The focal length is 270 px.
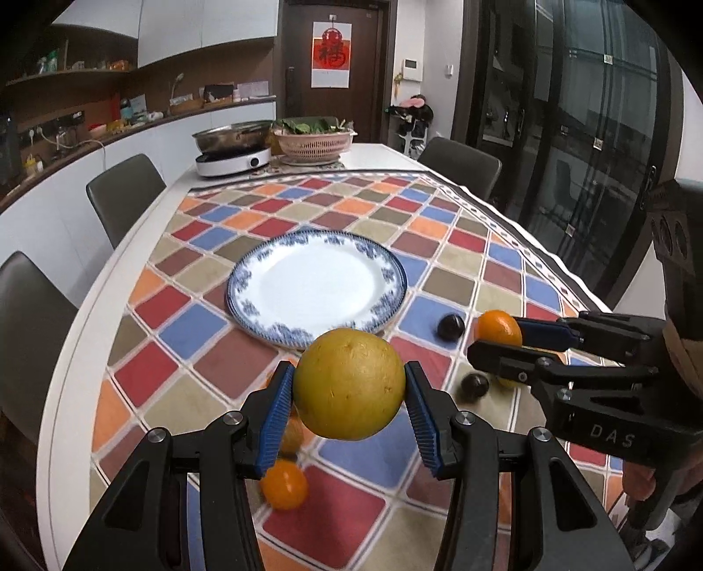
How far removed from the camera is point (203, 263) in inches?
14.23

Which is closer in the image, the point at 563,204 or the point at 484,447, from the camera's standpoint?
the point at 484,447

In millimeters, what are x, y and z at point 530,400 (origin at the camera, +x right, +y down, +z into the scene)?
(184, 103, 214)

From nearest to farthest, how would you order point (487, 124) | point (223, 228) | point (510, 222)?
1. point (223, 228)
2. point (510, 222)
3. point (487, 124)

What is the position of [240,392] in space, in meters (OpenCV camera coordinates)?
(-0.096, 0.084, 0.219)

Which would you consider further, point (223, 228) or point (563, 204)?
point (563, 204)

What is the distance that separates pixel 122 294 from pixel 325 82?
234.7cm

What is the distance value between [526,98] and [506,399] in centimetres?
175.8

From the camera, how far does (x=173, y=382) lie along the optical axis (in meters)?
0.22

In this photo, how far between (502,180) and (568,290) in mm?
1499

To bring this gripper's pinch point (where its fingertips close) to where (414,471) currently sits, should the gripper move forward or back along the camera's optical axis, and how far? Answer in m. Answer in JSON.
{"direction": "forward", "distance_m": 0.044}

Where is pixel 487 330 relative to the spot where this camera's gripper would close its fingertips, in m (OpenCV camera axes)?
(0.083, -0.016, 0.014)

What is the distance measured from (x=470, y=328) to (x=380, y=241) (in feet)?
0.66

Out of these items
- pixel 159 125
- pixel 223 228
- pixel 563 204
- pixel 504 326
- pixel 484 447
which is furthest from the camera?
pixel 159 125

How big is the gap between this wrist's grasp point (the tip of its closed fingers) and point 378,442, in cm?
10.4

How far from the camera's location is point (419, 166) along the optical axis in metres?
0.83

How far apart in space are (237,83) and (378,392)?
2282mm

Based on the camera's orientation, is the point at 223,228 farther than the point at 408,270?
Yes

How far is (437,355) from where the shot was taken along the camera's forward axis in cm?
25.8

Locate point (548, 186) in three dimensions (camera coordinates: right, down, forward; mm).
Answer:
(1109, -624, 1095)

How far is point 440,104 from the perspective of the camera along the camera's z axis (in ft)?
5.38

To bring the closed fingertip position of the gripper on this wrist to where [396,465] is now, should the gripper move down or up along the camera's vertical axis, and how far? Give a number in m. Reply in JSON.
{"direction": "down", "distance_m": 0.094}

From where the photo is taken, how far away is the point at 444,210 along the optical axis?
0.54 m

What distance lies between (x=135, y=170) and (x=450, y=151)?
1106mm

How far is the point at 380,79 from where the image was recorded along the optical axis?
1.78m

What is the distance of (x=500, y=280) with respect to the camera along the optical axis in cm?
36.2

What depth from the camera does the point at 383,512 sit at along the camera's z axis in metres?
0.15
